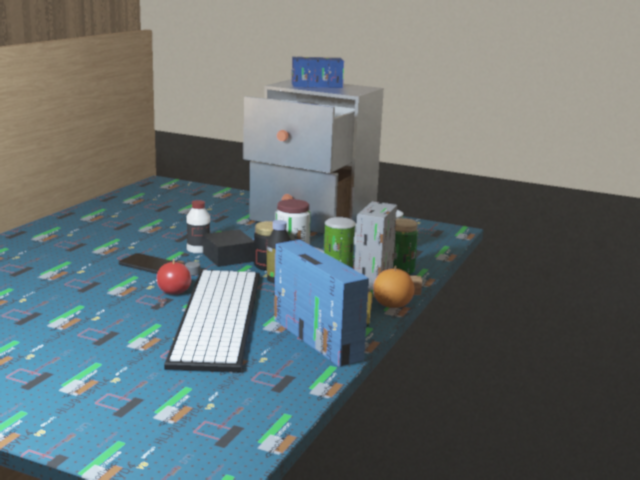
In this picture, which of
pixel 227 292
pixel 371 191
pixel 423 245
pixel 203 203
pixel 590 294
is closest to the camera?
pixel 227 292

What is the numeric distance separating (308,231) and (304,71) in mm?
453

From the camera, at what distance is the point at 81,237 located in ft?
6.711

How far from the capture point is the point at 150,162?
8.475ft

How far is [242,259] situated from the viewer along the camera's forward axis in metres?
1.917

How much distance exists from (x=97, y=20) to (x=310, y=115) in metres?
4.192

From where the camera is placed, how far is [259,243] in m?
1.861

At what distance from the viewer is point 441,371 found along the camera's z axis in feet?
10.878

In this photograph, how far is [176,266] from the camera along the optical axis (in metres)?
1.716

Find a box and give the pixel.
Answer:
[317,72]

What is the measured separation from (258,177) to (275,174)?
0.051 m

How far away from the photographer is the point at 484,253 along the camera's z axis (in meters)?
4.641

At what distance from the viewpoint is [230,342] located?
59.32 inches

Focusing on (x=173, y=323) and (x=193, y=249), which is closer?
(x=173, y=323)

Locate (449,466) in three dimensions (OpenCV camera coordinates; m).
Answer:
(0.414, 0.724, 2.705)

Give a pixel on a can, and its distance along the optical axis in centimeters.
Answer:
(340,240), 182.4 centimeters

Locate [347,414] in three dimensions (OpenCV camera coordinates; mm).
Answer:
(97, 615, 2983)

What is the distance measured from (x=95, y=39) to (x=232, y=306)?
0.994m

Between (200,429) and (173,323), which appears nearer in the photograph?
(200,429)
